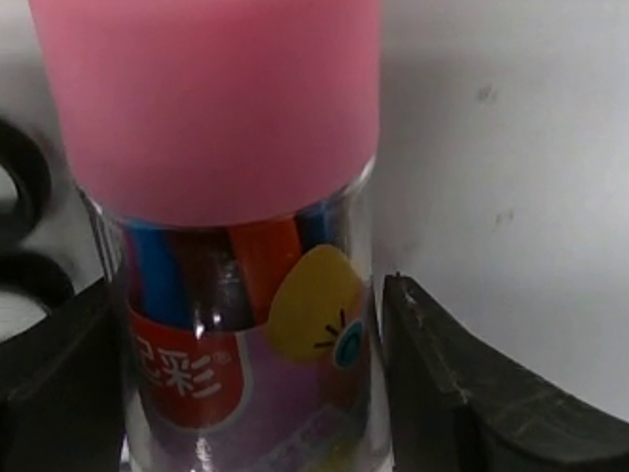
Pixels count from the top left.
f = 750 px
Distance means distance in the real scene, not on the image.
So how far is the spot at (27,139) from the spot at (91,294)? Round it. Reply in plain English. Somewhere around 3 centimeters.
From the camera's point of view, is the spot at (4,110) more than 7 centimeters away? yes
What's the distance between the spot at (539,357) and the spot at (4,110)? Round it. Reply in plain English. approx 13 centimeters
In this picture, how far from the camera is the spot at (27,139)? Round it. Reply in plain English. Roughly 12 centimeters.
